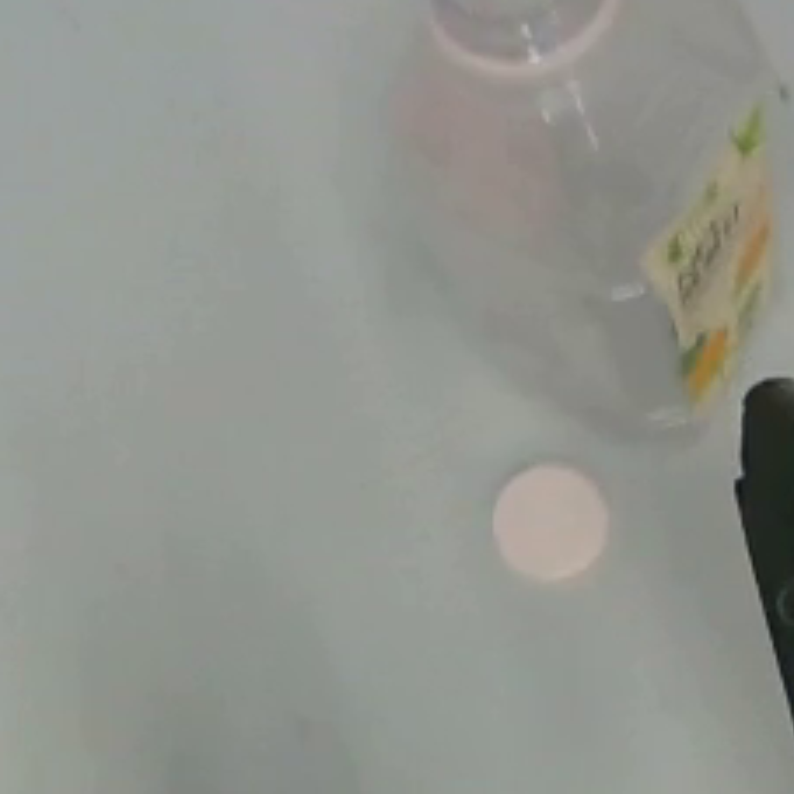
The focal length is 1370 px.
> Sliding a ruler held flat across the picture from its bottom edge upward, which of the white cap seen at column 550, row 522 or the large bottle seen at column 585, row 159 does the ruler reach first?
Options: the large bottle | the white cap
the white cap
> Panning which way, right or left, would be a mistake if you want the large bottle seen at column 585, row 159 centred in the shot?
Options: left | right
left
> To make the large bottle seen at column 585, row 159 as far from the camera as the white cap seen at column 550, row 522, which way would the large bottle seen at column 585, row 159 need to move, away from the camera or toward the camera?
Options: toward the camera | away from the camera
away from the camera
